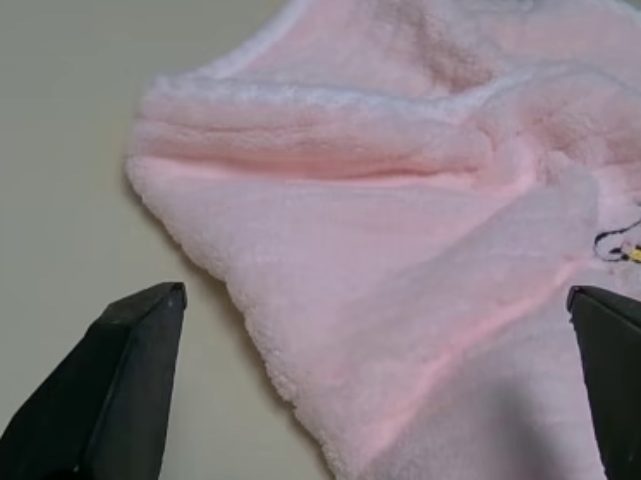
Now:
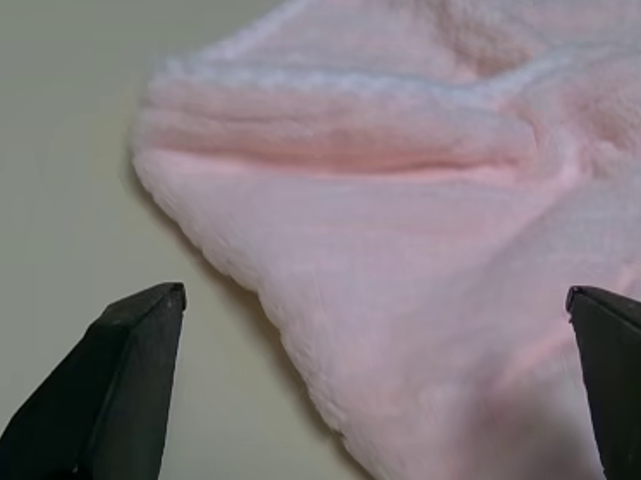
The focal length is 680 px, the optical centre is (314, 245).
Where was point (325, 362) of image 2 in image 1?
[279, 340]
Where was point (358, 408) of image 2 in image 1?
[304, 380]
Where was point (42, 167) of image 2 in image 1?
[45, 173]
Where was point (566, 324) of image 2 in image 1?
[501, 311]
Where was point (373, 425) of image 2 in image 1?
[317, 395]
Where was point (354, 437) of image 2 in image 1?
[302, 406]
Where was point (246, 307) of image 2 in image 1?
[217, 295]
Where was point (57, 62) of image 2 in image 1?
[65, 81]
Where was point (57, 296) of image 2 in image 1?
[51, 284]
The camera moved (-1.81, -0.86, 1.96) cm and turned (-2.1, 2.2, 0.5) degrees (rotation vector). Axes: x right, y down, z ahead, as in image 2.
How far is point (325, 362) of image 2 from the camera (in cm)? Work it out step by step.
Same point in image 1: (279, 340)
Lens distortion: small
Without the rotation = (279, 340) rotated by (2.1, -2.2, -0.5) degrees = (254, 315)
Parallax in x = 254 - 325 = -71 px
Pixels from centre = 254 - 314 = -60 px
Depth = (focal length × move right - pixels from centre × move ahead) / parallax = (680 × (-1.81) - (-60) × 1.96) / (-71) = (-1230.8 - (-117.6)) / (-71) = -1113.2 / (-71) = 15.7 cm
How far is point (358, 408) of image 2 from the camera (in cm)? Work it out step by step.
Same point in image 1: (304, 380)
Lens distortion: small
Without the rotation = (304, 380) rotated by (2.1, -2.2, -0.5) degrees = (279, 355)
Parallax in x = 279 - 358 = -79 px
Pixels from centre = 279 - 314 = -35 px
Depth = (focal length × move right - pixels from centre × move ahead) / parallax = (680 × (-1.81) - (-35) × 1.96) / (-79) = (-1230.8 - (-68.6)) / (-79) = -1162.2 / (-79) = 14.7 cm
